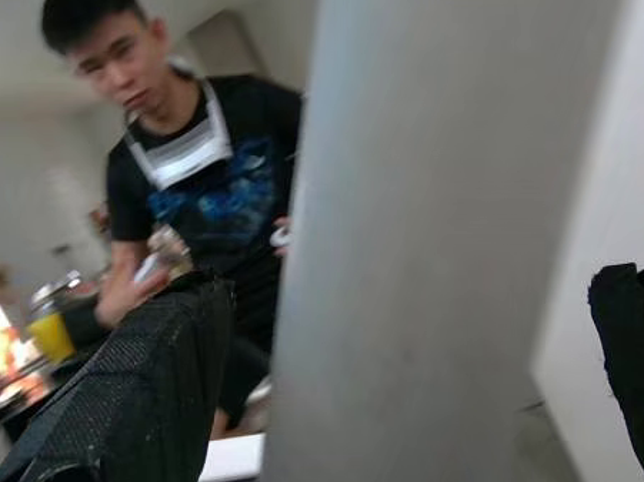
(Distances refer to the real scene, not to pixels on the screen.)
distance the spot at pixel (404,380) to the spot at pixel (160,378): 31 mm
range the person at (192,194) to the spot at pixel (124,44): 303 mm
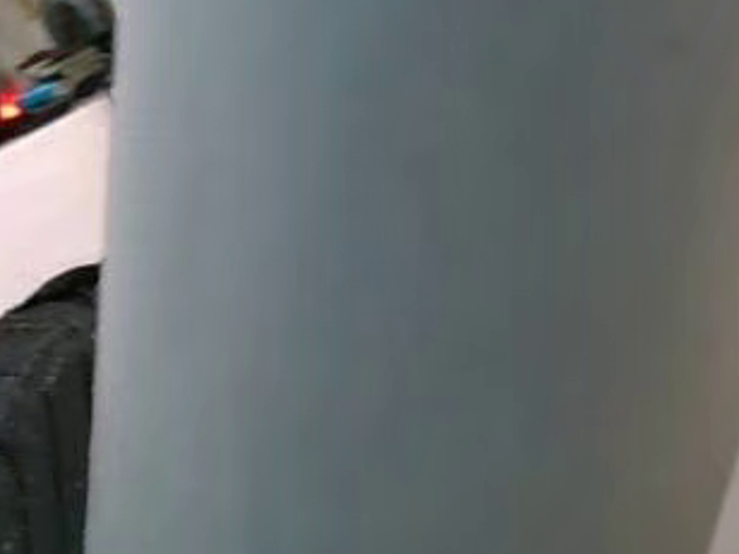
distance the spot at pixel (200,452) to the spot at pixel (567,495): 23 mm
range the spot at pixel (164,440) to the spot at pixel (29,317): 29 mm
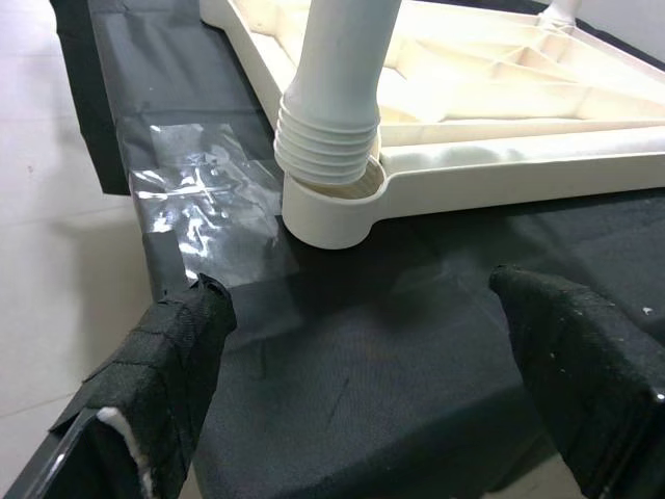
distance the corner socket at (333,204) to the spot at pixel (171,346): 155 mm
range the spot at pixel (594,85) to the spot at pixel (129,443): 466 mm
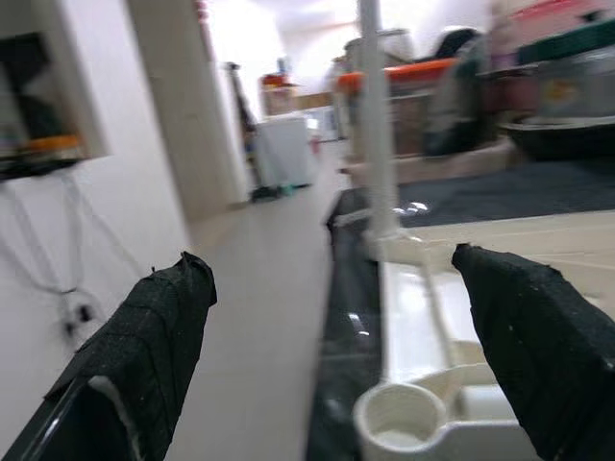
distance the round socket at (399,424) to the spot at pixel (402,420): 3 mm
range the spot at pixel (150,412) to the spot at pixel (561,144): 1078 mm
